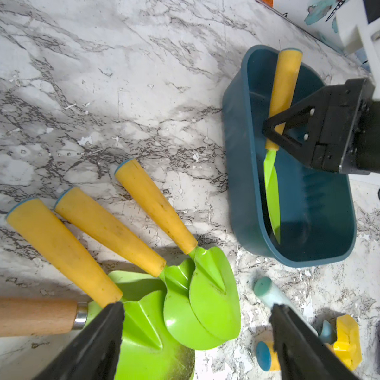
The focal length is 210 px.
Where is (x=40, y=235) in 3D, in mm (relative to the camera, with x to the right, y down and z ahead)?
(-109, 32, 159)

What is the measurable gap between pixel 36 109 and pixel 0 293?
146 mm

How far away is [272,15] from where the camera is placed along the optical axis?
399 mm

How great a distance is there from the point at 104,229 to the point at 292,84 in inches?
9.17

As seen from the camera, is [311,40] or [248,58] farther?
[311,40]

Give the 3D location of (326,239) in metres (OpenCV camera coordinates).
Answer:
(0.182, 0.062, 0.278)

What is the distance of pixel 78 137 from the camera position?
209 mm

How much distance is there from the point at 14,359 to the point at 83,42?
273mm

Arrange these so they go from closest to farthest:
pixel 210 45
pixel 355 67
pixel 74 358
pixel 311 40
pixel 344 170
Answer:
pixel 74 358 < pixel 344 170 < pixel 210 45 < pixel 311 40 < pixel 355 67

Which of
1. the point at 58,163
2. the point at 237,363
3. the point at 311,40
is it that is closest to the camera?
the point at 58,163

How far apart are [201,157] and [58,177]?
0.15 metres

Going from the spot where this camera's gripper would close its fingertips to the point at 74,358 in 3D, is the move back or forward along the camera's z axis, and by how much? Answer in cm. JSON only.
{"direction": "back", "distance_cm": 3.1}

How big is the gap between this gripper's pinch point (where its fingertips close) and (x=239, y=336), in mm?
185

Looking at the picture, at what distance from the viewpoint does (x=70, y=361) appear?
63 mm

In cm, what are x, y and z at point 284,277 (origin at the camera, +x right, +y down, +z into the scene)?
(12.7, 11.1, 28.3)

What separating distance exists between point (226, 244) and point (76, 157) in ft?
0.60

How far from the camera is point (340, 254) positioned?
0.24 metres

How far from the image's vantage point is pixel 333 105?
16.3 cm

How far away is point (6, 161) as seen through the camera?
182mm

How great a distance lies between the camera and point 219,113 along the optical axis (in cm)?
29.2

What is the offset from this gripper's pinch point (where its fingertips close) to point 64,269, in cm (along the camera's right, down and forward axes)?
(-9.7, 0.3, 6.7)

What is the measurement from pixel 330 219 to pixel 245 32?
30.7 centimetres

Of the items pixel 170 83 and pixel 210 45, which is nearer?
pixel 170 83

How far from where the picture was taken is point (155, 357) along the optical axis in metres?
0.18

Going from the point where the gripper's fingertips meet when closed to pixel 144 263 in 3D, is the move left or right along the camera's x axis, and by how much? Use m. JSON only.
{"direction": "left", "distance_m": 0.042}

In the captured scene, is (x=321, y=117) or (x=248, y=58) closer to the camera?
(x=321, y=117)

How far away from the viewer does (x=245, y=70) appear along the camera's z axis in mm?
233
